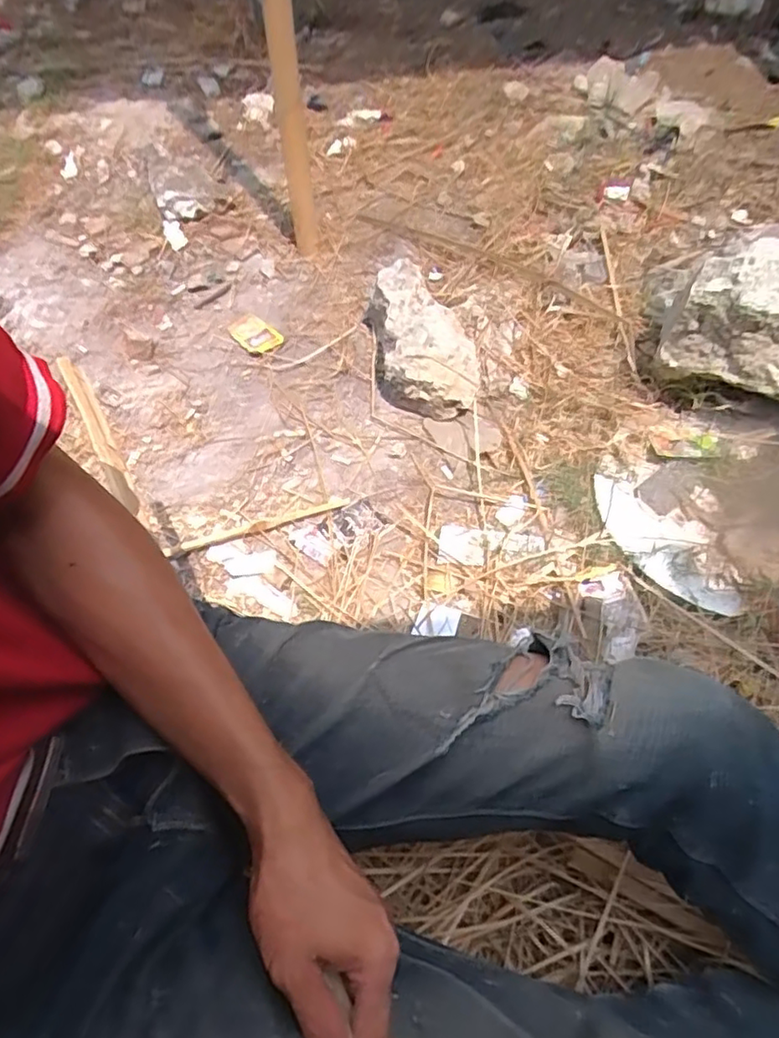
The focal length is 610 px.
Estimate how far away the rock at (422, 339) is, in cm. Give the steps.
Opposite edges: (377, 273), (469, 410)
Real size ≈ 29.2 cm
Size in pixels = √((469 - 377)² + (410 - 273)²) = 165 px
Depth = focal length · real size / size in pixels = 610 · 29.2 / 165 = 108.0 cm
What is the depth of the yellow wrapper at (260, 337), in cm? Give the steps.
Opposite edges: (237, 321), (273, 350)
Real size ≈ 8.7 cm
Size in pixels = √((273 - 237)² + (350 - 321)²) = 46 px
Depth = focal length · real size / size in pixels = 610 · 8.7 / 46 = 115.4 cm
